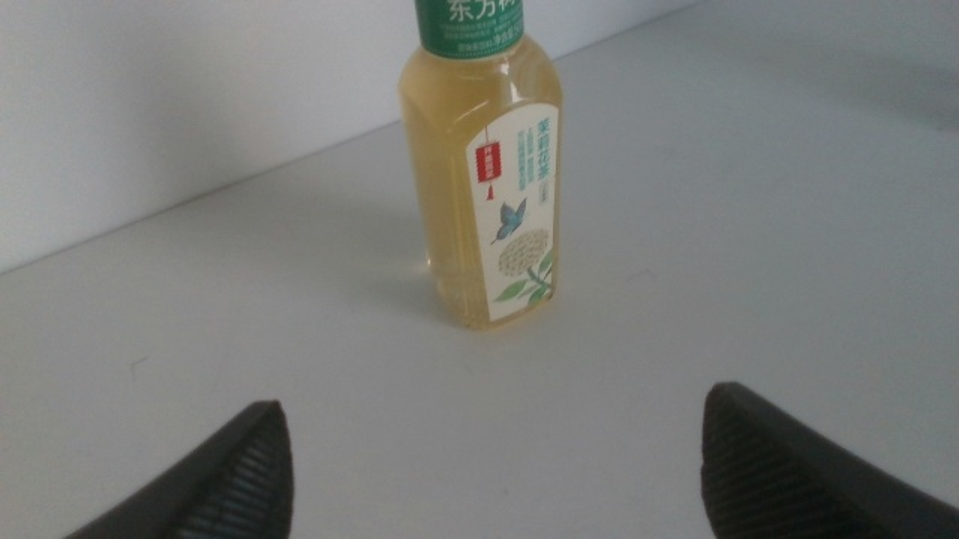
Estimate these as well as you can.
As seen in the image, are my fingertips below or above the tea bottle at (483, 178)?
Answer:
Below
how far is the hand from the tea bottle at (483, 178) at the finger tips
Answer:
Approximately 6.9 inches
